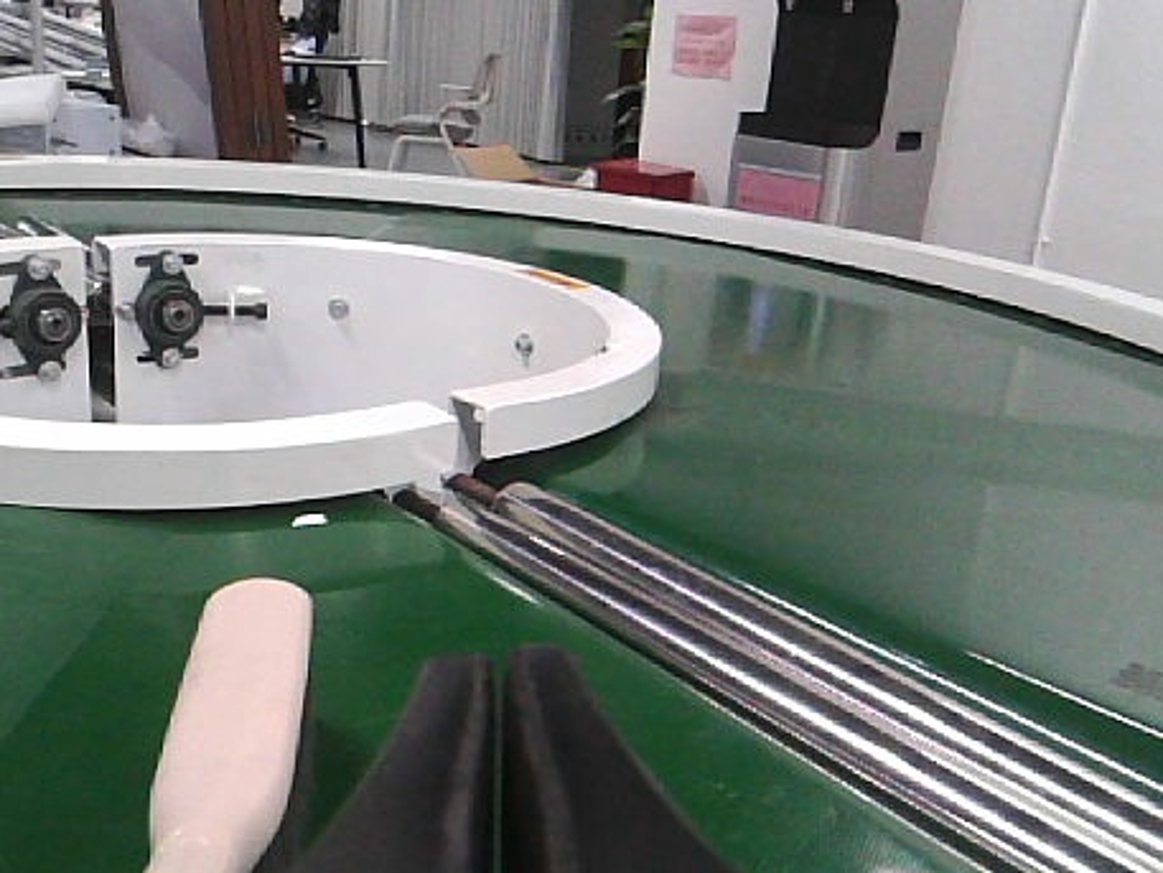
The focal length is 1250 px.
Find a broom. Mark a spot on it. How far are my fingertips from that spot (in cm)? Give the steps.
Where the fingertips would meet: at (493, 736), depth ≈ 12.0 cm
Broom: at (222, 749), depth ≈ 34.4 cm
Ahead = object depth - fingertip depth = 34.4 - 12.0 = 22.4 cm
Right of the fingertips ≈ -7.4 cm
Down from the fingertips ≈ 5.9 cm
Total distance = √(ahead² + right² + down²) = √(22.4² + (-7.4)² + 5.9²) = 24.3 cm
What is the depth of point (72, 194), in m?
1.554
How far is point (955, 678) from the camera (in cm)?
53.2
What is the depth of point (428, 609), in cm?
55.8
